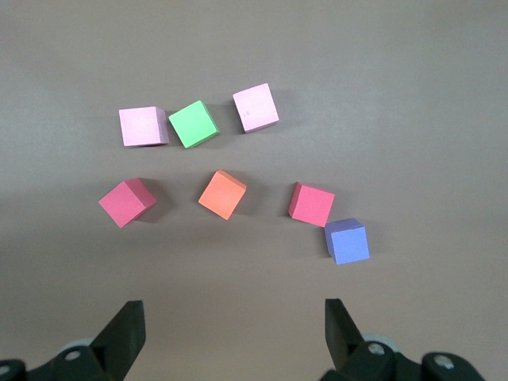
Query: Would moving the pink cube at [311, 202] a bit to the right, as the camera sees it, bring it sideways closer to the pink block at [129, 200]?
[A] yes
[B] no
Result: [B] no
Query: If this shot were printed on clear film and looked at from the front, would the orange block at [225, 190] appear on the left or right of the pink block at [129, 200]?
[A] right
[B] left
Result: [A] right
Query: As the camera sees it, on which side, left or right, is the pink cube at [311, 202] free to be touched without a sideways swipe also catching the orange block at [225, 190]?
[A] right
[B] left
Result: [A] right
